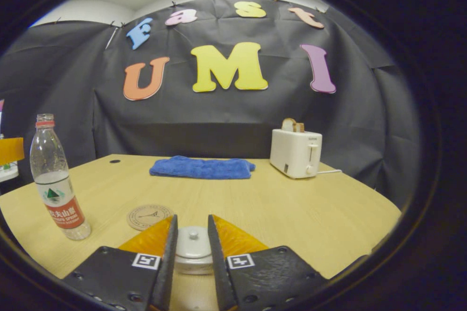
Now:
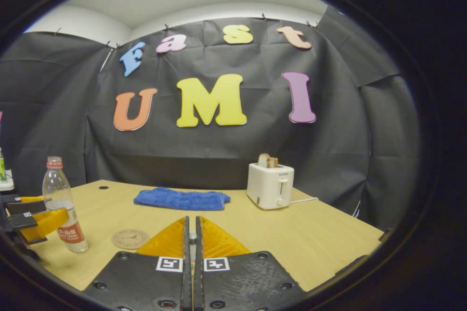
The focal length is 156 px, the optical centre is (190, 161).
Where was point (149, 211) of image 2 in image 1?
[169, 183]
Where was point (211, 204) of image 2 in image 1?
[236, 172]
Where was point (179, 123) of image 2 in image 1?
[195, 88]
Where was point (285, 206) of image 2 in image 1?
[313, 175]
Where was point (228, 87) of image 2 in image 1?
[246, 54]
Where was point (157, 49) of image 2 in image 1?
[166, 22]
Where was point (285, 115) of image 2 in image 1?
[307, 83]
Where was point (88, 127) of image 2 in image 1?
[96, 102]
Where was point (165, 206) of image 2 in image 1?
[185, 176]
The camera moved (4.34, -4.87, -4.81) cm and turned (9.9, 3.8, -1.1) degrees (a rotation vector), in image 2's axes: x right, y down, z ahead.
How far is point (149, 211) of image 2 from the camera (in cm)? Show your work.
In image 1: (169, 183)
Lens distortion: too large to triangulate
Estimated depth ≈ 50.9 cm
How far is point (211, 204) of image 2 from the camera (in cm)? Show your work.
In image 1: (236, 172)
Lens distortion: too large to triangulate
Estimated depth ≈ 55.1 cm
